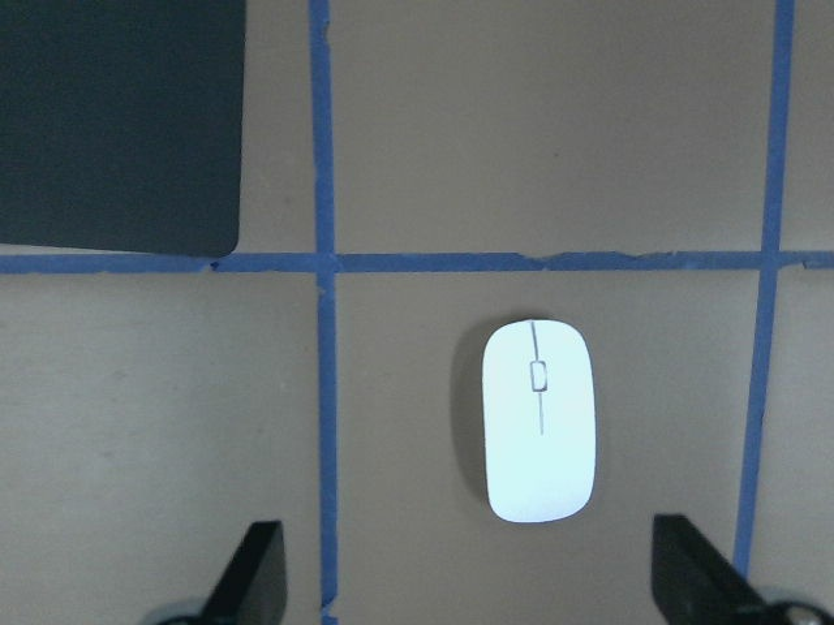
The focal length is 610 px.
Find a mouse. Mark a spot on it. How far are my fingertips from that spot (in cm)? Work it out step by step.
Where the fingertips would meet: at (464, 530), depth ≈ 16.0 cm
Mouse: at (540, 416), depth ≈ 31.1 cm
Ahead = object depth - fingertip depth = 31.1 - 16.0 = 15.1 cm
Right of the fingertips ≈ 5.0 cm
Down from the fingertips ≈ -0.4 cm
Distance = √(ahead² + right² + down²) = √(15.1² + 5.0² + (-0.4)²) = 15.9 cm
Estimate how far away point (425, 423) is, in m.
0.335
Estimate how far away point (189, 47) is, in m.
0.299
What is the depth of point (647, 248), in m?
0.323
